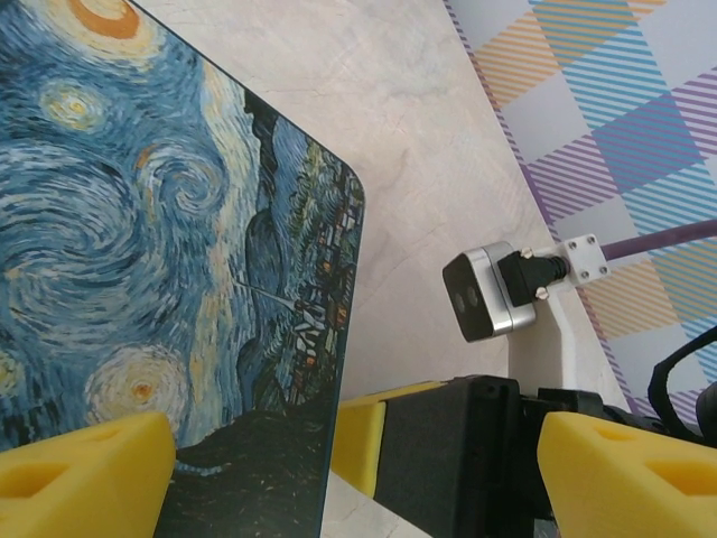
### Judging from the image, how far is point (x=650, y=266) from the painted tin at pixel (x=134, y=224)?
617 millimetres.

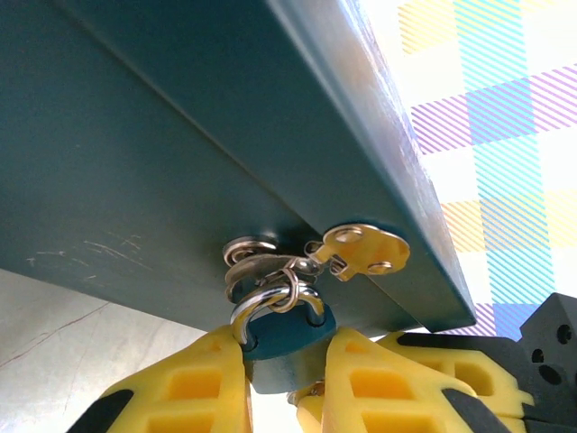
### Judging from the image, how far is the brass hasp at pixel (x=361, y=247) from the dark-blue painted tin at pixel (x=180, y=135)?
39 millimetres.

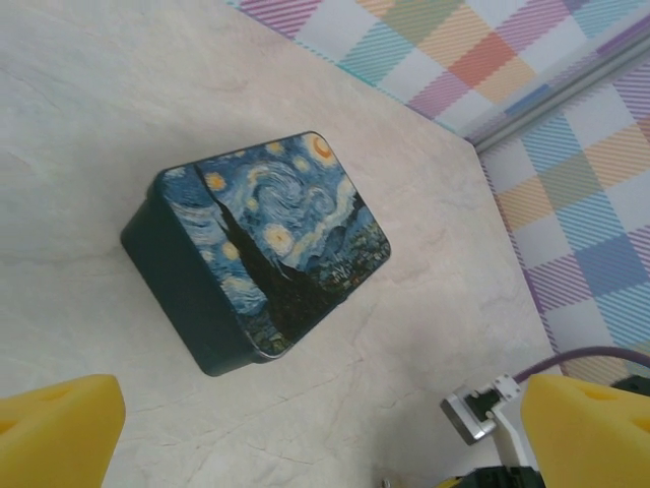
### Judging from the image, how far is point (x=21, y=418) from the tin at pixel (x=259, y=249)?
185 millimetres.

